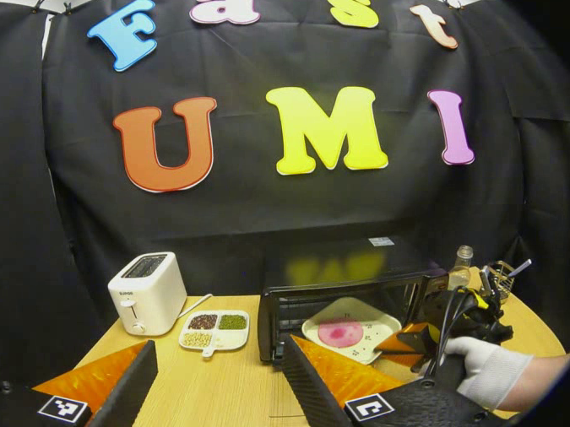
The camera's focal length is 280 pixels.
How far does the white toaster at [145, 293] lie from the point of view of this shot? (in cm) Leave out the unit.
45.4

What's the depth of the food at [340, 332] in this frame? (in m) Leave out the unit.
0.440

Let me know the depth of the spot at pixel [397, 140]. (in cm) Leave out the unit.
76.9

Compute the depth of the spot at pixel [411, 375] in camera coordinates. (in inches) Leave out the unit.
14.1

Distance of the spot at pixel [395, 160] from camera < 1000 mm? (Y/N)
Y

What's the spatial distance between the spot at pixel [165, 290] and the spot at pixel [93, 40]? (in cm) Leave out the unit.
91.7

